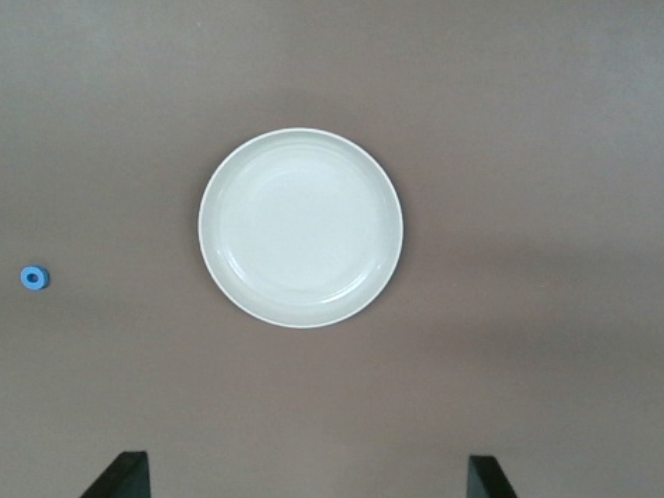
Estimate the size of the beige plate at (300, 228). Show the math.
Physical size: about 20.1 cm
Edge pixels: (198, 228), (404, 228)
Size in the image = 404 - 198 = 206 px
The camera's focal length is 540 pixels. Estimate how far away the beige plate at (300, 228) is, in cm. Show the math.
Distance from the camera = focal length * physical size / size in the image = 540 * 20.1 / 206 = 52.7 cm
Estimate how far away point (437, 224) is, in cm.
55.3
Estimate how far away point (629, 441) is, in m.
0.62
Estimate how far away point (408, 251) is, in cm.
56.0
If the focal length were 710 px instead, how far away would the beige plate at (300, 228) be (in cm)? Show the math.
Distance from the camera = focal length * physical size / size in the image = 710 * 20.1 / 206 = 69.3 cm
